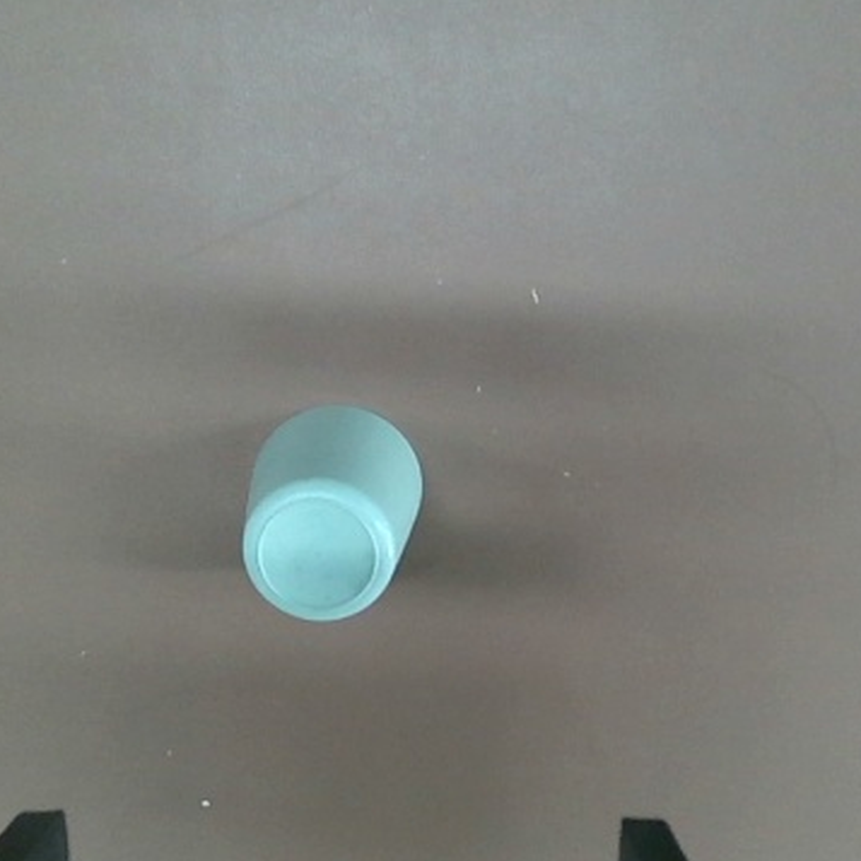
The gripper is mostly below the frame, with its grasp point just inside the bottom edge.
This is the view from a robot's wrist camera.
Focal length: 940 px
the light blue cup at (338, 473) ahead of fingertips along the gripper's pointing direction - 18.5 cm
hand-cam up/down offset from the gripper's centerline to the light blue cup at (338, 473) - up 4.8 cm
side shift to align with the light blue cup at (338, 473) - left 1.6 cm
